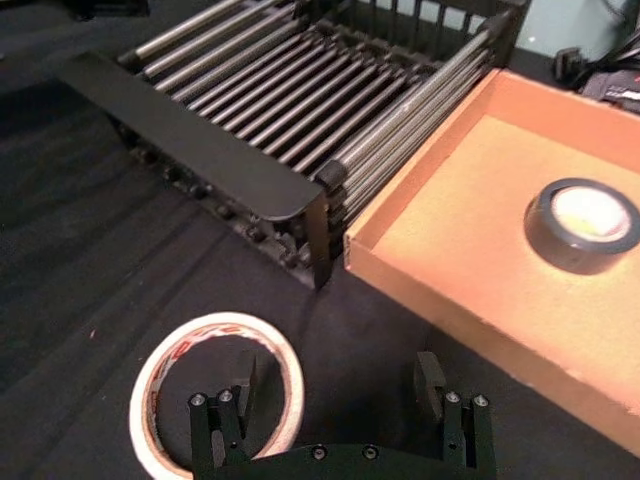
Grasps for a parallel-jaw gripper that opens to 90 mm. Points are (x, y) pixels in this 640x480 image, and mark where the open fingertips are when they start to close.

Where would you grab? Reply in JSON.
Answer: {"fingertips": [[109, 179], [220, 121]]}

